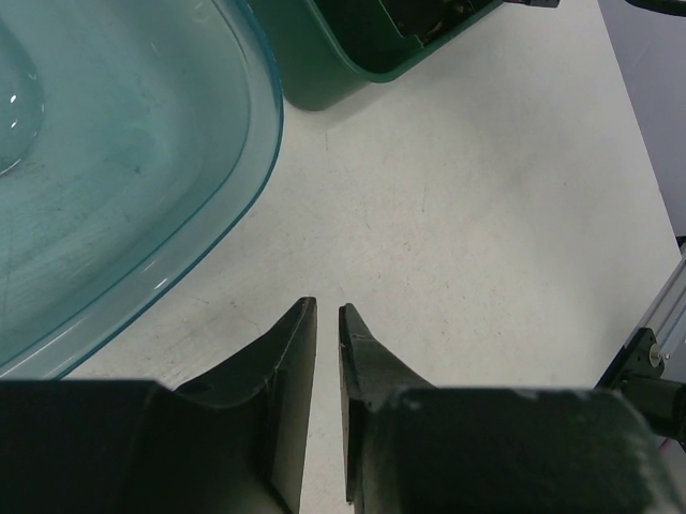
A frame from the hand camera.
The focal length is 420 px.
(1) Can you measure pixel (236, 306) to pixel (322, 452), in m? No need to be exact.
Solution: Estimated: 0.12 meters.
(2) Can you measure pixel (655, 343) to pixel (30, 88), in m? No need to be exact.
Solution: Estimated: 0.67 meters.
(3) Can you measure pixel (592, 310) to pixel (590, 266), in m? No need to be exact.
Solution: Estimated: 0.05 meters.
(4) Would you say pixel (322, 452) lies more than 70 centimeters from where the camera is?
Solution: no
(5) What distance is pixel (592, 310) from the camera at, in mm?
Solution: 477 millimeters or so.
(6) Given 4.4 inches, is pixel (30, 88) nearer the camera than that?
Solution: no
